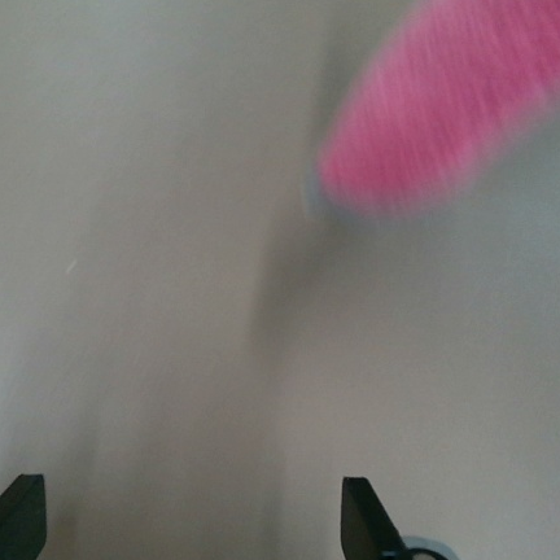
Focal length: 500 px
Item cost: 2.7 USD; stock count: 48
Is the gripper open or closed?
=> Open
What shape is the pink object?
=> Elongated with a rounded end
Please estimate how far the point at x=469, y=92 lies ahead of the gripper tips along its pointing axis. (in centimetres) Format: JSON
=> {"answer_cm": 3.4}
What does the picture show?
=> A blurry, fuzzy pink object with a rounded end over a plain greyish surface, with two dark gripper fingers at the bottom edge.
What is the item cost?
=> 2.7 USD
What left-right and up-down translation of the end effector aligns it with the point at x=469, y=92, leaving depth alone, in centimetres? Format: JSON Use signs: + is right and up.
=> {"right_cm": 10.1, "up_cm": 13.7}
